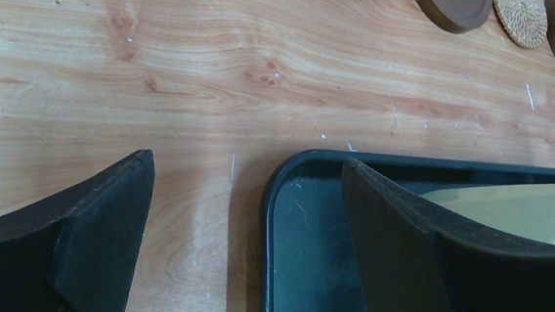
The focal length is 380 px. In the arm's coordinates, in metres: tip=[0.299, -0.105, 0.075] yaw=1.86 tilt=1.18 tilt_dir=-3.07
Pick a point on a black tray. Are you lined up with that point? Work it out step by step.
Black tray: at (315, 306)
Spot straight below the gripper: (191, 177)
Gap right in the picture ≈ 0.082 m
Gap up in the picture ≈ -0.070 m
Picture right, in the arm's axes = (cos(yaw), sin(yaw)) = (cos(1.86), sin(1.86)) = (-0.285, 0.958)
Picture up, in the arm's axes = (-sin(yaw), cos(yaw)) = (-0.958, -0.285)
Move = gap right × picture right + gap up × picture up = 0.082 × (-0.285, 0.958) + (-0.070) × (-0.958, -0.285) = (0.044, 0.099) m
Target = tip + move = (0.299, -0.105) + (0.044, 0.099) = (0.343, -0.006) m
Distance to move = √(0.044² + 0.099²) = 0.108 m
Lined up (within 0.02 m)? 0.108 ≥ 0.02, so no
